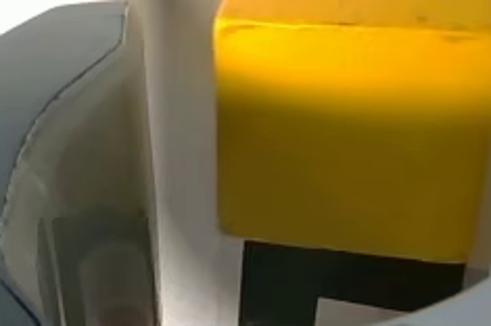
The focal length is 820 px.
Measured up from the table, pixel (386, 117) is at four centimetres.
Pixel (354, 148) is four centimetres above the table.
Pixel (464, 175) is four centimetres above the table.
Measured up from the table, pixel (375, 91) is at four centimetres.
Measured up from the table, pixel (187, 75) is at zero centimetres.
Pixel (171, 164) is zero centimetres above the table.
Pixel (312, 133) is four centimetres above the table.
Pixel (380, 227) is four centimetres above the table.
